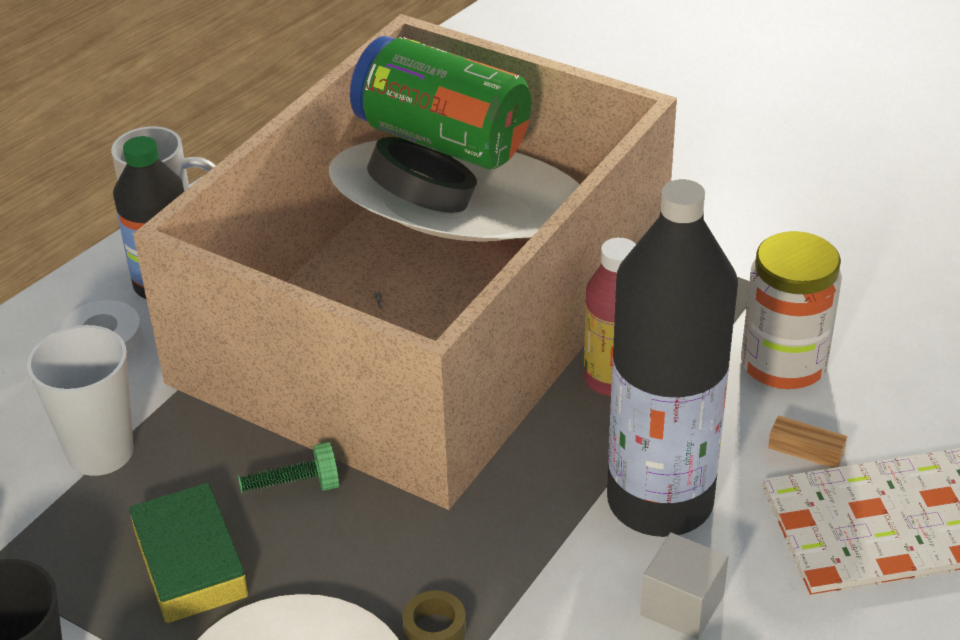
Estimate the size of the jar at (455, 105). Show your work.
True size ≈ 16.6 cm
Edges: (353, 72), (525, 129)
Size in pixels = √((525 - 353)² + (129 - 72)²) = 181 px
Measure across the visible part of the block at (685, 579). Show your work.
True size ≈ 6.6 cm
Edges: (666, 625), (700, 545)
Size in pixels = √((700 - 666)² + (625 - 545)²) = 87 px
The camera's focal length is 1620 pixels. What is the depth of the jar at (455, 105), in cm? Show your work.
Depth = focal length × true size / size in pixels = 1620 × 16.6 / 181 = 148.6 cm
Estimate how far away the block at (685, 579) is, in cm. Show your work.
Depth = focal length × true size / size in pixels = 1620 × 6.6 / 87 = 122.9 cm
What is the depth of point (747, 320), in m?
1.405
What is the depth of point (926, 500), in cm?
130.8
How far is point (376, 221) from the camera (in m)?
1.609
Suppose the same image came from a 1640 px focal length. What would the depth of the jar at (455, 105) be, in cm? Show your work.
Depth = focal length × true size / size in pixels = 1640 × 16.6 / 181 = 150.4 cm
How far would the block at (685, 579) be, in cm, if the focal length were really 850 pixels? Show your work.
Depth = focal length × true size / size in pixels = 850 × 6.6 / 87 = 64.5 cm
